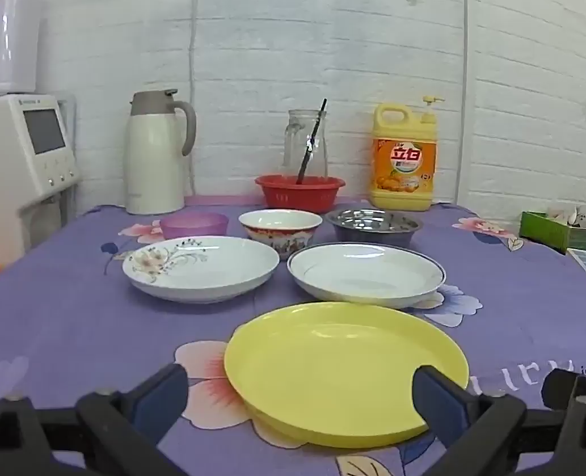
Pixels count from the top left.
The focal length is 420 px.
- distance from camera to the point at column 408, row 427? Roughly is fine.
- 22 centimetres
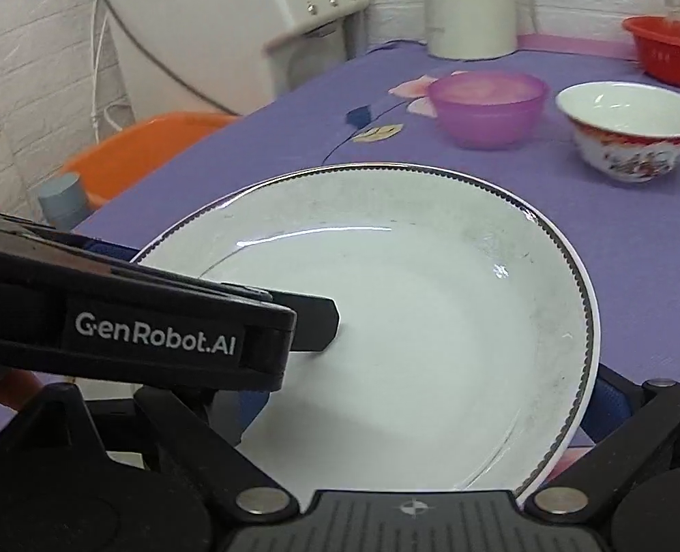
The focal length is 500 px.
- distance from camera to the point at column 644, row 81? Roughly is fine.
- 47 centimetres
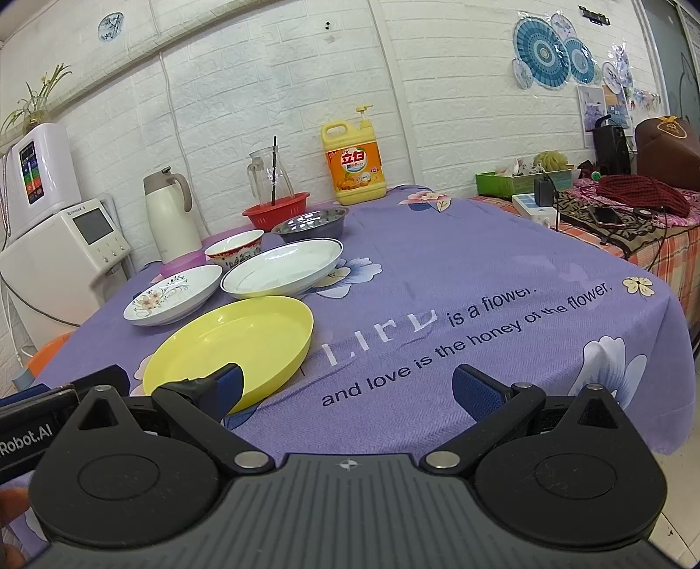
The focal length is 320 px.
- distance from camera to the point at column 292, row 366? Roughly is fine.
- 24 centimetres
